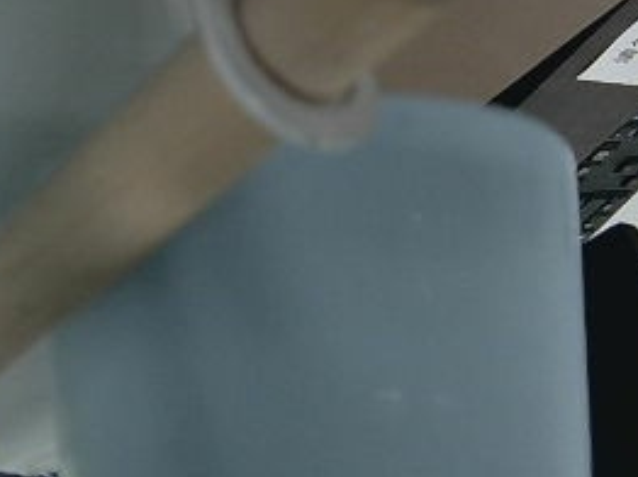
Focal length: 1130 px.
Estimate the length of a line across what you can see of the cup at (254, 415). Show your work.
Real size ≈ 6.2 cm
Edge pixels: (64, 422), (585, 404)
Size in pixels = √((585 − 64)² + (422 − 404)²) = 521 px
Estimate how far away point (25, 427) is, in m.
0.194
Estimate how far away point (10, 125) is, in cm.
19.0
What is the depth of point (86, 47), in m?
0.194
